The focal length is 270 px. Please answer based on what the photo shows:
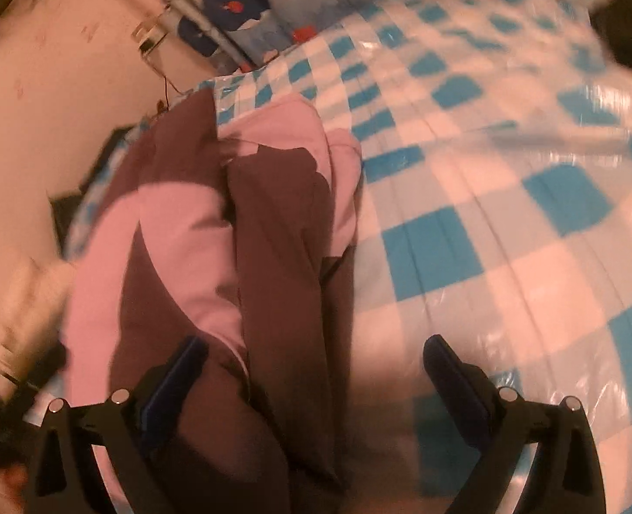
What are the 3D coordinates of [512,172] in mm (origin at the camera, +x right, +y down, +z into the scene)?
(144, -63, 150)

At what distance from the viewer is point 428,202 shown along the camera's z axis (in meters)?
0.178

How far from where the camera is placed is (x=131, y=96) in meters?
0.871

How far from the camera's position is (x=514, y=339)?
10.2cm

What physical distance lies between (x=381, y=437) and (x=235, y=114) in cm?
68.5

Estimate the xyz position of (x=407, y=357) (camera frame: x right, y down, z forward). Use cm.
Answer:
(4.9, 5.3, 13.1)

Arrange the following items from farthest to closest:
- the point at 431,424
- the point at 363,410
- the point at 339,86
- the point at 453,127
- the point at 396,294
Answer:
the point at 339,86 → the point at 453,127 → the point at 396,294 → the point at 363,410 → the point at 431,424

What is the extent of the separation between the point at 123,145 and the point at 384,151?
79.0 cm

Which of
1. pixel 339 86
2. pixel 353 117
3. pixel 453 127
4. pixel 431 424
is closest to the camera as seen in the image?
pixel 431 424

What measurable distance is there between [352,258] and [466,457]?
0.144 m

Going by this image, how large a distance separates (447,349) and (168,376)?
3.98 inches

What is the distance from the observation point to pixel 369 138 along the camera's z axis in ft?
0.899

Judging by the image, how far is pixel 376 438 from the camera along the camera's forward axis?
114mm

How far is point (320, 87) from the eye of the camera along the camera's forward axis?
0.442 meters

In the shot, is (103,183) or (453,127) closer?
(453,127)

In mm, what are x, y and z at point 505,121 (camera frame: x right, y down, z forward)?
(175, -127, 179)

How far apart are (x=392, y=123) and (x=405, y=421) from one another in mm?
285

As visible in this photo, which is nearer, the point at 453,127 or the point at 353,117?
the point at 453,127

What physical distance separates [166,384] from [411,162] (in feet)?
0.740

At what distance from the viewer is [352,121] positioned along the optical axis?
0.327 metres

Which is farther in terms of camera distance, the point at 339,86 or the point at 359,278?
the point at 339,86

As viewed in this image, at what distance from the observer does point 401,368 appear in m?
0.129

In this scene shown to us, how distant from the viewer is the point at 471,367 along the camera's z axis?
3.02 inches
